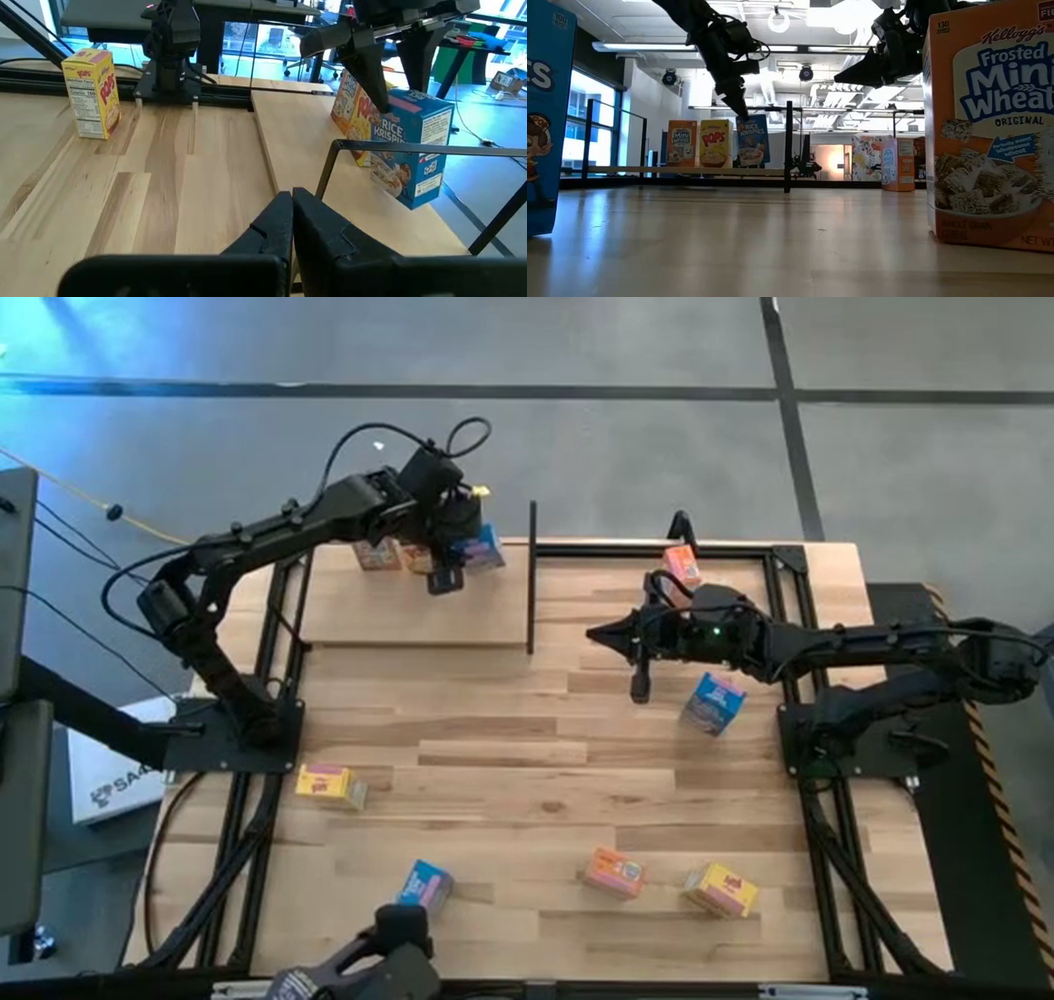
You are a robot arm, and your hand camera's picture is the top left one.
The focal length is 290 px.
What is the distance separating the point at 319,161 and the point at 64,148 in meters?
0.376

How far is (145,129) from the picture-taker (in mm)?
508

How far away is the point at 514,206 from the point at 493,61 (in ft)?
16.411

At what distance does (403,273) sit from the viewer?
1.41 inches

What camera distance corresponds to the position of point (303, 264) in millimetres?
87

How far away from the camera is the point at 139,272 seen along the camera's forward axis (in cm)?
3.6

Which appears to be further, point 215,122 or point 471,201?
point 471,201

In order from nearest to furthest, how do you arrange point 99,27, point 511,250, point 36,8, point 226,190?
point 226,190 < point 99,27 < point 511,250 < point 36,8

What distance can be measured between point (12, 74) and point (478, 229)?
2.123m

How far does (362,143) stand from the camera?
0.204m

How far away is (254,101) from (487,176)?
2.337 meters

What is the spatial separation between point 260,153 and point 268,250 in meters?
0.440

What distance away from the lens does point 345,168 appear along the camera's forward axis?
0.417 metres

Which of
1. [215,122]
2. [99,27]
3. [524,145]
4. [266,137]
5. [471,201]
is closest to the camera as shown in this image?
[266,137]

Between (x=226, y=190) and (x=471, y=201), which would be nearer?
(x=226, y=190)

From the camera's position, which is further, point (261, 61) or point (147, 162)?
point (261, 61)

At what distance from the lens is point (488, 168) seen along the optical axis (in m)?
2.263

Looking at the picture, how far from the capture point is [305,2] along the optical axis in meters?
1.061

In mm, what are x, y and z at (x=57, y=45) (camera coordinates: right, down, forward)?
(-378, -189, 534)

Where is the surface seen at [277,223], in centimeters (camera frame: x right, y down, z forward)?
(0.3, 1.9, 7.5)

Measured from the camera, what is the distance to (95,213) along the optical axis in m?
0.344

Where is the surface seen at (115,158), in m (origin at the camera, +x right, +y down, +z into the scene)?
(-0.217, 0.015, 0.432)

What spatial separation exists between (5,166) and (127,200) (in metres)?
0.173
